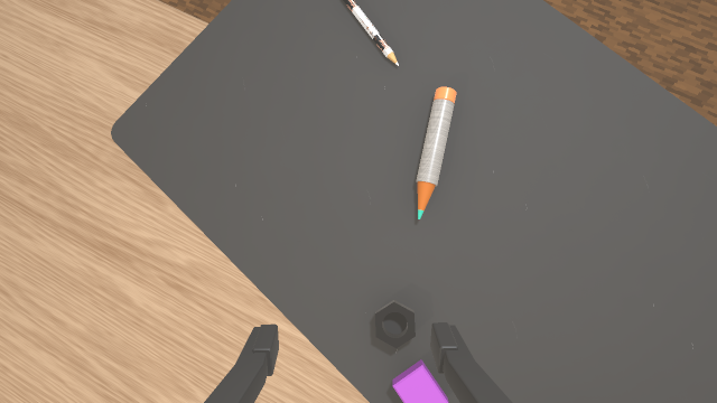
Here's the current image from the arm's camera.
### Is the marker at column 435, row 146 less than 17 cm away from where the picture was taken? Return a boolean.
False

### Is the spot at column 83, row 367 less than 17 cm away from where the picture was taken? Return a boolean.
False

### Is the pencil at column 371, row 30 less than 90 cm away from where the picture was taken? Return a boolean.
True

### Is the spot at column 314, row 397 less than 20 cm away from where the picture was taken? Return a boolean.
False

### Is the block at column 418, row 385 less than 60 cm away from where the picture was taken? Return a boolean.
True

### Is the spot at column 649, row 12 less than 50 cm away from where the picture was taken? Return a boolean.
False

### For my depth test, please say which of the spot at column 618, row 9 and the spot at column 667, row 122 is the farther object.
The spot at column 618, row 9

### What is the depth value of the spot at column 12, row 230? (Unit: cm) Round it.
39 cm

